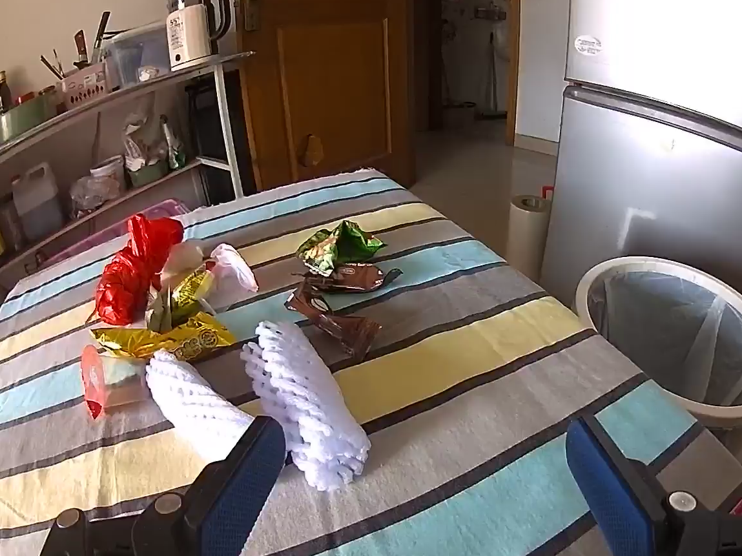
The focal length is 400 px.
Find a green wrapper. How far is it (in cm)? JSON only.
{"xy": [348, 245], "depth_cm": 31.5}
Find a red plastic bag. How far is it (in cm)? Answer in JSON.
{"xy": [126, 279], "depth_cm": 26.1}
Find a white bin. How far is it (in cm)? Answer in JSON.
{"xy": [689, 329], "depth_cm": 42.3}
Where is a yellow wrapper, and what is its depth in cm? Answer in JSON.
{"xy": [201, 335], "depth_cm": 23.4}
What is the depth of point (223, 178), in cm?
116.2
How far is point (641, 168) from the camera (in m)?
0.669
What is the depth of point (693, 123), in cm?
55.6
